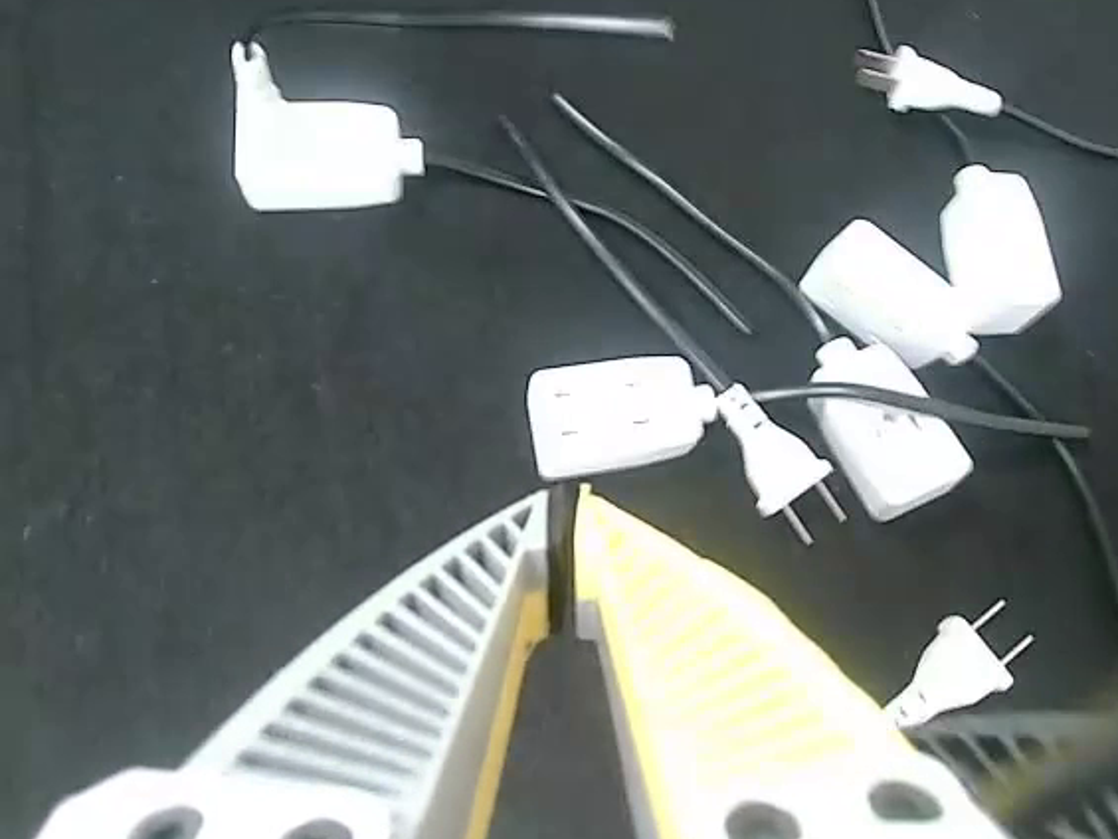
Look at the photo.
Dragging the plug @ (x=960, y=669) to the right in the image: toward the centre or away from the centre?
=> Away from the centre
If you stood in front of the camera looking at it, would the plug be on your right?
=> No
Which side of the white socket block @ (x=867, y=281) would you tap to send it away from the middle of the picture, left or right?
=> Left
